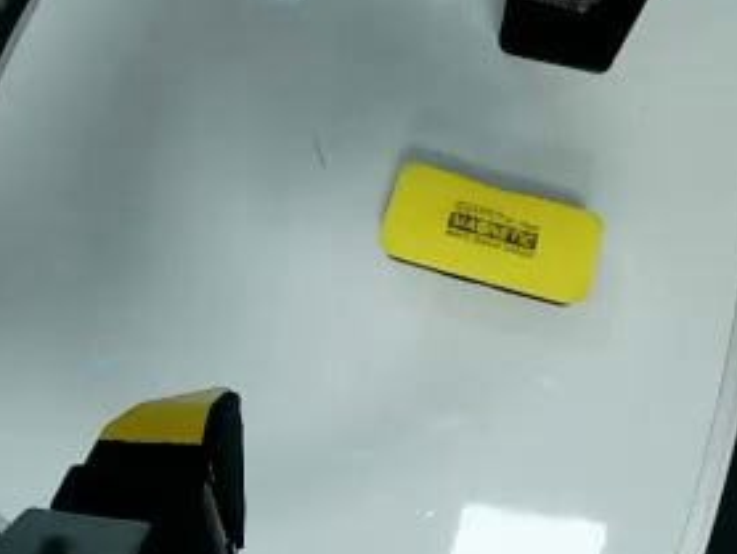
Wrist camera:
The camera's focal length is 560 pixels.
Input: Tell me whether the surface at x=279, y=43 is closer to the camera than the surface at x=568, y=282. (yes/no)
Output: No.
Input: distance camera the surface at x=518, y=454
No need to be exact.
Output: About 29 cm.
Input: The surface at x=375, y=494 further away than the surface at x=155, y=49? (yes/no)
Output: No.
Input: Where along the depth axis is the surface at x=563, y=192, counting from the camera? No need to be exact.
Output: About 30 cm.
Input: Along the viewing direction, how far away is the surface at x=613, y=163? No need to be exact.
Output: About 29 cm.
